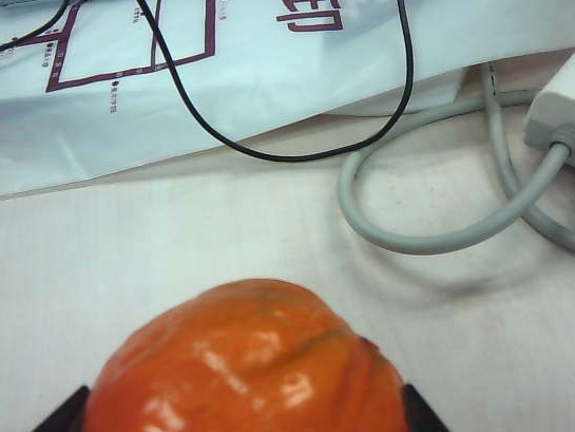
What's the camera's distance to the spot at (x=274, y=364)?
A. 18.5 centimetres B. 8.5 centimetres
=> B
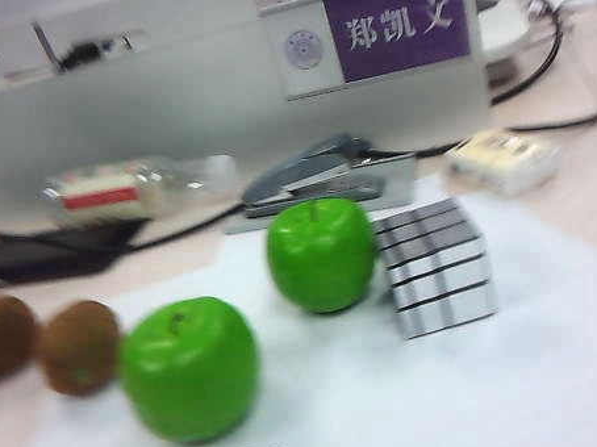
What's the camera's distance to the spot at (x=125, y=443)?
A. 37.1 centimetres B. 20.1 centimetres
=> A
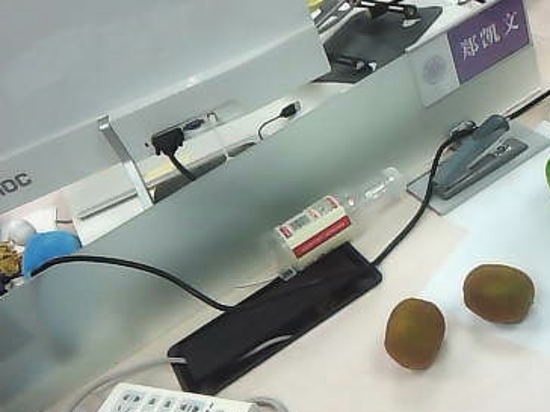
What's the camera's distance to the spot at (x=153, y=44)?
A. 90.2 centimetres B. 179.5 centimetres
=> A
